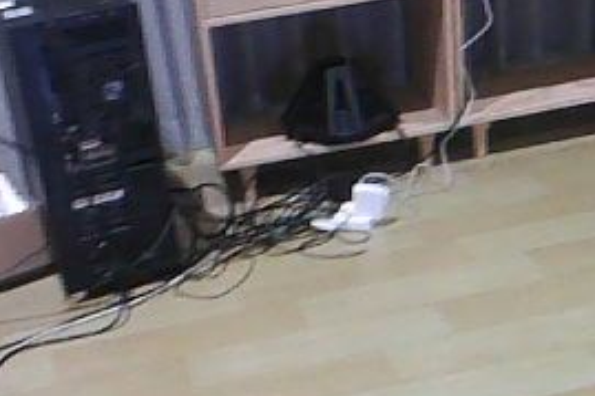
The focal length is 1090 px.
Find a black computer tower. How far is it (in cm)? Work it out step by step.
Position in the image: (67, 25)
Edge pixels: (23, 142), (154, 112)
Apparent size = sqrt((154 - 23)^2 + (142 - 112)^2) = 134 px
Actual size: about 26.0 cm
Depth = focal length * actual size / apparent size = 1090 * 26.0 / 134 = 211.5 cm
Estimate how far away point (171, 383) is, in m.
1.93
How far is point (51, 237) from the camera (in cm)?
221.7
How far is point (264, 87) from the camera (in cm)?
286.0
